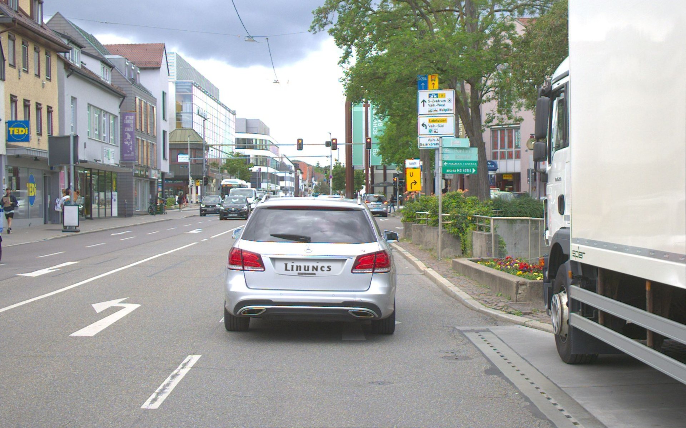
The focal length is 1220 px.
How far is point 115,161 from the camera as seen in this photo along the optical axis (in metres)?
68.1

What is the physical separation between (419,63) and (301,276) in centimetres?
3795

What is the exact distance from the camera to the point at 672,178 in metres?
7.09

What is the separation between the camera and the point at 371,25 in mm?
54108

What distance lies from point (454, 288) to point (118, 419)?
12226 mm

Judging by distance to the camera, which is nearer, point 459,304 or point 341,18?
point 459,304

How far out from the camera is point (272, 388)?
31.4 feet

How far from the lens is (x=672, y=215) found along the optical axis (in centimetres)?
711

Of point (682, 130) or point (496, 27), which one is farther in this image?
point (496, 27)

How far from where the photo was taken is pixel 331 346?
40.1 ft

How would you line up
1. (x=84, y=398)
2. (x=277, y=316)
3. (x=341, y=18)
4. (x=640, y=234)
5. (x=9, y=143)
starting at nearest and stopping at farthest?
1. (x=640, y=234)
2. (x=84, y=398)
3. (x=277, y=316)
4. (x=9, y=143)
5. (x=341, y=18)

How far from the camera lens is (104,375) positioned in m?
10.0

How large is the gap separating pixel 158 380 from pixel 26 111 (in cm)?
4564

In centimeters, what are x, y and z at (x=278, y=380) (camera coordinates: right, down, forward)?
(-52, 142, 1022)

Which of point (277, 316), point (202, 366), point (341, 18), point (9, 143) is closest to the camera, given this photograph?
point (202, 366)

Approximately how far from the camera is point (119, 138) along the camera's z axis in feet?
249

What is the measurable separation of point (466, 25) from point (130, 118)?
2803 centimetres

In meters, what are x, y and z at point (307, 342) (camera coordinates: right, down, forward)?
(-0.34, 1.36, 12.67)

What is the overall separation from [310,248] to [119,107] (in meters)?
65.1

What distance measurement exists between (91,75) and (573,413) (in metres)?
60.2

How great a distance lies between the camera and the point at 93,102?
67.2 metres

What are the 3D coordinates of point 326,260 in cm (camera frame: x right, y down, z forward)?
(-14, 50, 1195)

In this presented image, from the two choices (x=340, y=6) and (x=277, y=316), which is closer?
(x=277, y=316)
